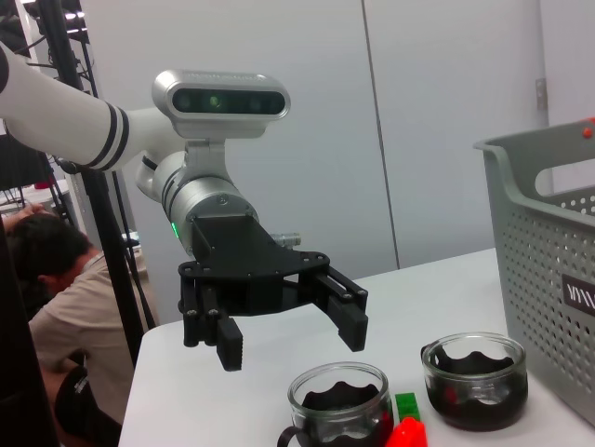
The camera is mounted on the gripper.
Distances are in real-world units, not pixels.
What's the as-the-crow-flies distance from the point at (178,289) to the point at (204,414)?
0.311 m.
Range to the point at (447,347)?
0.477 m.
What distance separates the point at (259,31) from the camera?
0.758 m.
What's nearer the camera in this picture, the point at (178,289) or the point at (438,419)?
The point at (438,419).
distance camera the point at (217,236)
0.396 m.
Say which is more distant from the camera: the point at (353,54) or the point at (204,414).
The point at (353,54).
